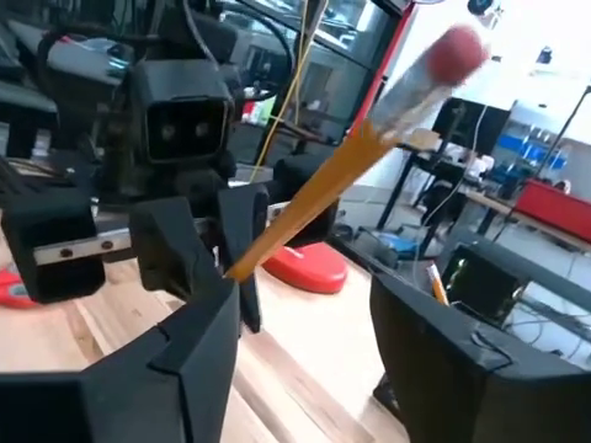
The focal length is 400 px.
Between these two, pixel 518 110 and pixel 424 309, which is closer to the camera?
pixel 424 309

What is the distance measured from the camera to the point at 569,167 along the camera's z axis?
170.72 inches

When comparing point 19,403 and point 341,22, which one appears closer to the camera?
point 19,403

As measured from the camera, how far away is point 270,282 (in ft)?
1.803

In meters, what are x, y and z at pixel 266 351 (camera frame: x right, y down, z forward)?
(-0.030, 0.133, 0.409)

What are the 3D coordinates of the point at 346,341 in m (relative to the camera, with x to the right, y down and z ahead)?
(0.061, 0.144, 0.483)

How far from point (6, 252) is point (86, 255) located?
0.277m

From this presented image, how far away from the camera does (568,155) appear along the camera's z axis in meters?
4.354

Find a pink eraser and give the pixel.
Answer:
[450, 54]

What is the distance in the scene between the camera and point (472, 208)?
3361mm

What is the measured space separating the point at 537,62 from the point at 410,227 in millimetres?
2537

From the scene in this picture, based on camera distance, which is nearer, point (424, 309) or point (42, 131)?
point (424, 309)

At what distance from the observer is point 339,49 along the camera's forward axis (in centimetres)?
462.1

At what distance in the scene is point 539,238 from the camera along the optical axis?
10.279ft

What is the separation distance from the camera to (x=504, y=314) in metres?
2.697

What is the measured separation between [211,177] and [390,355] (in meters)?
0.169

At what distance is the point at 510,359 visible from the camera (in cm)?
6.3

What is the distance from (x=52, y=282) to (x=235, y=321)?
0.140m
